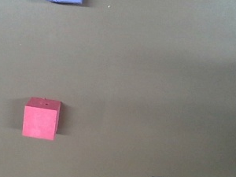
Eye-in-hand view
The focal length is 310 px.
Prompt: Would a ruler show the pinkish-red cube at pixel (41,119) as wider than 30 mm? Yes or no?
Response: yes

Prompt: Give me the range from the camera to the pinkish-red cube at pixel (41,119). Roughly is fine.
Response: 558 mm

